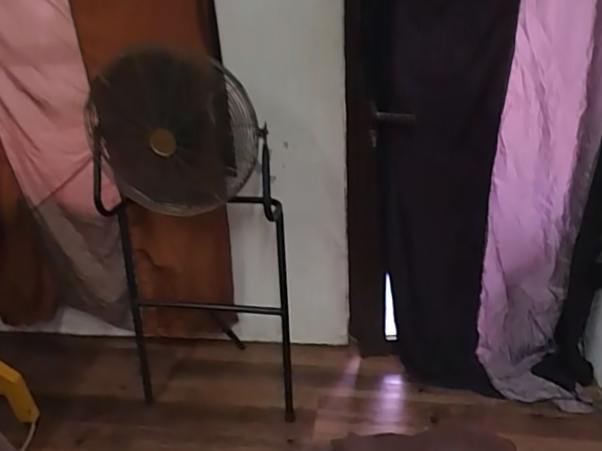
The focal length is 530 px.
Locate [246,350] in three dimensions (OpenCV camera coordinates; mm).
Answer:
(-220, 507, 2144)

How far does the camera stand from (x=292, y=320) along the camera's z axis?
2065 millimetres

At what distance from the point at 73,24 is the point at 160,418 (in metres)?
1.328

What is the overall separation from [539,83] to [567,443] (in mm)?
1209

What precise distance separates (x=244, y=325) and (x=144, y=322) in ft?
1.258

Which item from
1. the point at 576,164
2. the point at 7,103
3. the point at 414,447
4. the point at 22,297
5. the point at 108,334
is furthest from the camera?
the point at 108,334

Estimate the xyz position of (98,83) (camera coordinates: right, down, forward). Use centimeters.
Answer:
(-54.0, -37.9, 141.9)

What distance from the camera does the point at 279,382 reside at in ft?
6.632

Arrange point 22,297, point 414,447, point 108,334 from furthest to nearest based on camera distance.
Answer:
point 108,334, point 22,297, point 414,447

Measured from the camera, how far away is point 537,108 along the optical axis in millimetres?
1716

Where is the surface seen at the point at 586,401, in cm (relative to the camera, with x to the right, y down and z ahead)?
(101.7, 62.8, 189.4)

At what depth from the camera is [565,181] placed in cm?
180.7

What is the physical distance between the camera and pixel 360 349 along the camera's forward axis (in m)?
2.143

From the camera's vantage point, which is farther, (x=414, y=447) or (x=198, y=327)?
(x=198, y=327)

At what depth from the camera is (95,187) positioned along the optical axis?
158.7 centimetres

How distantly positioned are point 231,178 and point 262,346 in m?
0.812

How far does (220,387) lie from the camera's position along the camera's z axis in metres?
2.035

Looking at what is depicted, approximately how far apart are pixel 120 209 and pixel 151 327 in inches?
18.89

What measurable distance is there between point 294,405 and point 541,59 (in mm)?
1476

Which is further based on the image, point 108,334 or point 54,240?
point 108,334

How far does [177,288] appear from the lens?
71.86 inches

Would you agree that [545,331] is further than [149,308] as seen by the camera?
Yes

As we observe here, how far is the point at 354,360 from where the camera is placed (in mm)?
2096
